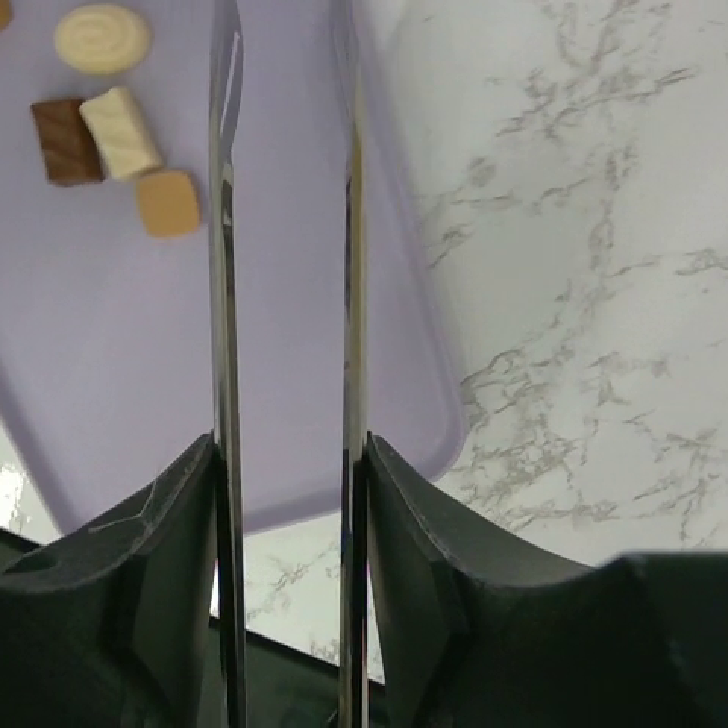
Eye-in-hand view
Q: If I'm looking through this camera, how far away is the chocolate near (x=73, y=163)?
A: 25.2 cm
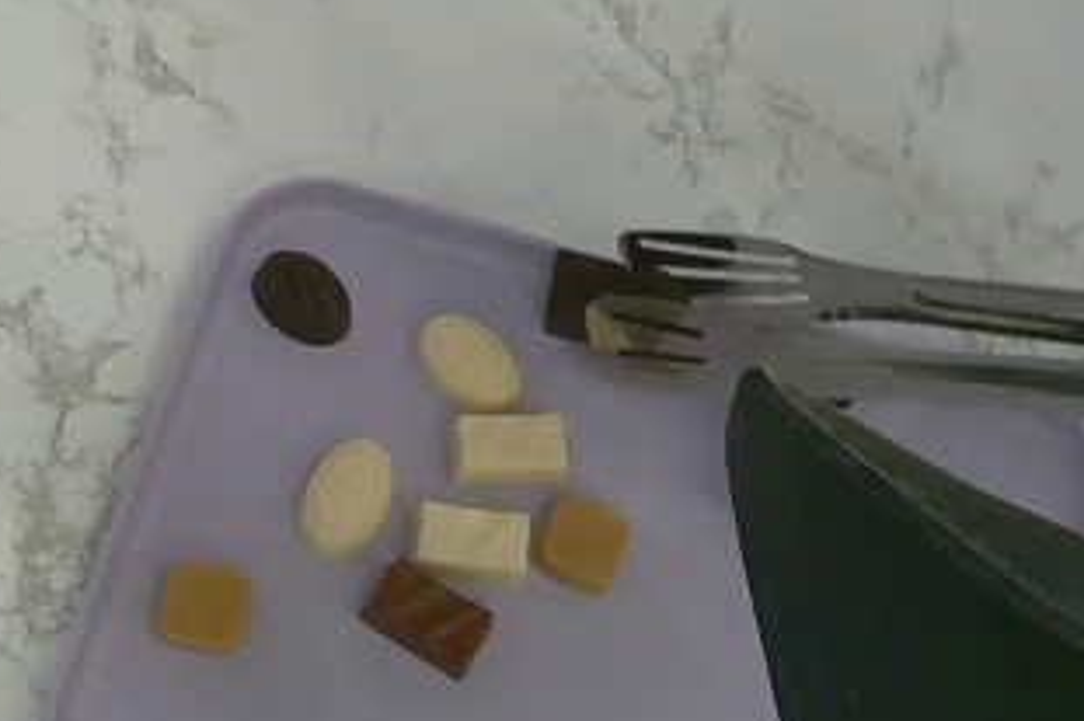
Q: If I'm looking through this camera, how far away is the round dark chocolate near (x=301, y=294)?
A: 44.7 cm
